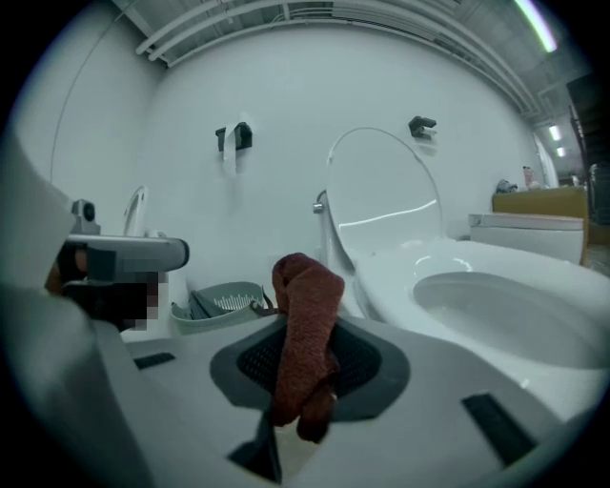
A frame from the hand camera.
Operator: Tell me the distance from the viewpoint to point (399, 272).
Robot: That's 8.6 inches.
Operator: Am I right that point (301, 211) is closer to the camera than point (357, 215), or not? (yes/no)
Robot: no
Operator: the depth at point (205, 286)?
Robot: Its depth is about 29.7 inches.
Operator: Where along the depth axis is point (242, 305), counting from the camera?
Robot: Its depth is about 24.0 inches.
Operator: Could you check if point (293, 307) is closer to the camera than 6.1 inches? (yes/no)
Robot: yes
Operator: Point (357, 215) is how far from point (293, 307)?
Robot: Best guess: 12.4 inches.
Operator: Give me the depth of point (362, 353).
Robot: Around 2.5 inches.
